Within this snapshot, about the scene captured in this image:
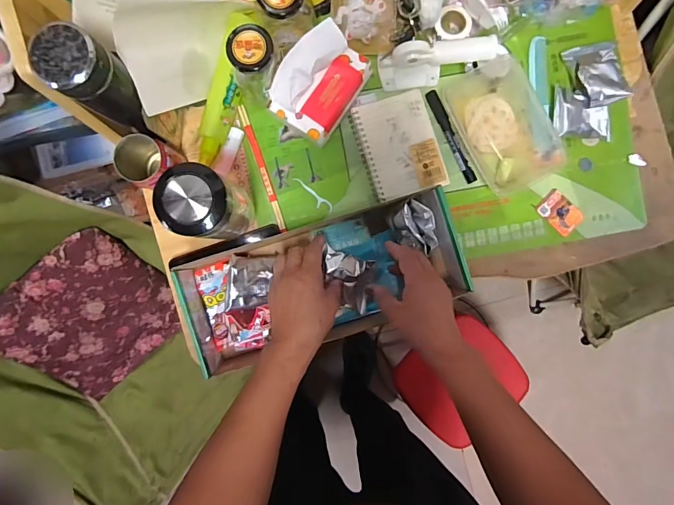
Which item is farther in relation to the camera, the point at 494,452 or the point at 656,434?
the point at 656,434

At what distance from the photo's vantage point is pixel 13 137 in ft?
2.847

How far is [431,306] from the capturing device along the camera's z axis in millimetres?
457

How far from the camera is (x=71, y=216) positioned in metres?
0.788

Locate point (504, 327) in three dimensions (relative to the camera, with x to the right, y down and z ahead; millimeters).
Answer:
(554, 248, 1362)

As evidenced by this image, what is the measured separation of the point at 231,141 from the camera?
0.586 meters

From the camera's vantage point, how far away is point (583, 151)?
593 millimetres

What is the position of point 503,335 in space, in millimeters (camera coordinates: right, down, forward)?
(551, 273, 1361)

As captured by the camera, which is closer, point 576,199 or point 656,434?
point 576,199

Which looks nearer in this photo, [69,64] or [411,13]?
[69,64]

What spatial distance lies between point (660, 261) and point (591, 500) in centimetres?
97.2

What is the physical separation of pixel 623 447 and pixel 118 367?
1.592 meters

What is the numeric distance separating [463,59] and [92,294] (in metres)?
0.878

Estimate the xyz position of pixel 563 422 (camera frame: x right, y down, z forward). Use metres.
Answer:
(0.741, 0.555, 1.345)

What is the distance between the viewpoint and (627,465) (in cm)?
137.1

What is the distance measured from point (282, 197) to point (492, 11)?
383 mm

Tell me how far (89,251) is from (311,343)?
0.641 m

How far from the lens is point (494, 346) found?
105.0 centimetres

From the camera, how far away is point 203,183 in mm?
416

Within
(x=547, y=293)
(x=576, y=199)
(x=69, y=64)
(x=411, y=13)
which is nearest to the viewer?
(x=69, y=64)

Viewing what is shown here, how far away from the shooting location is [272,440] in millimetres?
391

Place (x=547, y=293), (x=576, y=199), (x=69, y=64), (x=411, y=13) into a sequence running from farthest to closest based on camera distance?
(x=547, y=293) → (x=576, y=199) → (x=411, y=13) → (x=69, y=64)

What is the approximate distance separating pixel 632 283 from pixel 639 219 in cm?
58.0
